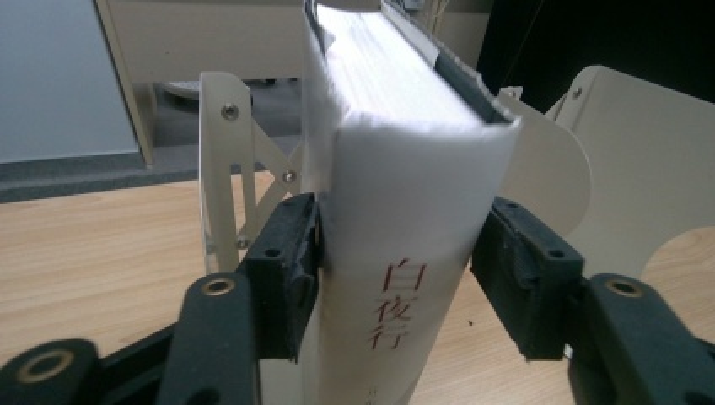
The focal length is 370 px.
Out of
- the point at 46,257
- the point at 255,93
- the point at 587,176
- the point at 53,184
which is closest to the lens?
the point at 587,176

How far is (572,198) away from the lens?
23.3 cm

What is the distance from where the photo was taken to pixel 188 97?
5.972 feet

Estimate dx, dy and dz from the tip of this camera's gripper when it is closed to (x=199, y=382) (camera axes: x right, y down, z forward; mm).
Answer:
(-30, 16, -66)

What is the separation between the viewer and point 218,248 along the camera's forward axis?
248 millimetres

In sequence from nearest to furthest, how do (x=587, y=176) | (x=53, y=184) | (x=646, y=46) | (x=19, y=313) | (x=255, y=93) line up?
(x=587, y=176)
(x=19, y=313)
(x=646, y=46)
(x=53, y=184)
(x=255, y=93)

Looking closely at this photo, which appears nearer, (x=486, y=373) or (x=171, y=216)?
(x=486, y=373)

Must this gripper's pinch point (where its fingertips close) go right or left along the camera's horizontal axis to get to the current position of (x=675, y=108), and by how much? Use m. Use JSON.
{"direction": "right", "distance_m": 0.210}

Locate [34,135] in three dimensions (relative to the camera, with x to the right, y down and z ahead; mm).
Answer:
(-1116, -231, 1253)

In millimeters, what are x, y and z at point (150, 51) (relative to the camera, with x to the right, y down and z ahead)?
(-706, -517, 1240)

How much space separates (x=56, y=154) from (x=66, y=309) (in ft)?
4.585

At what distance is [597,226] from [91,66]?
4.838 ft

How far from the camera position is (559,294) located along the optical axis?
71 millimetres

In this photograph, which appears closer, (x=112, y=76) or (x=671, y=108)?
(x=671, y=108)

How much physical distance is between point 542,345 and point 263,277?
58 millimetres

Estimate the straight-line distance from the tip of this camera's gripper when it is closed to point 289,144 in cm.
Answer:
160.9

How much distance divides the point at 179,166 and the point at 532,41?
1.418 meters

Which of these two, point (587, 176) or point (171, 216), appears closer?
point (587, 176)

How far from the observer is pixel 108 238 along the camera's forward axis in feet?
1.024

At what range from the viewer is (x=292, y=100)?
2.015 metres

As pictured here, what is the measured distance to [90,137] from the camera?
4.337 ft

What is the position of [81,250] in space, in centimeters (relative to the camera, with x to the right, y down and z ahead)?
(-22.8, 3.9, 29.9)

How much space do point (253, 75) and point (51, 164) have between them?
807 mm

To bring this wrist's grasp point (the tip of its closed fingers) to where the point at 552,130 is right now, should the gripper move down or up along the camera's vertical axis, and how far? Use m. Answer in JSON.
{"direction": "up", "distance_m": 0.054}

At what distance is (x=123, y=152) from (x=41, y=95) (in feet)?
0.971

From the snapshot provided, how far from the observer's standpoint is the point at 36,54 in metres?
1.127

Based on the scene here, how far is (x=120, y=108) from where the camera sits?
4.285 feet
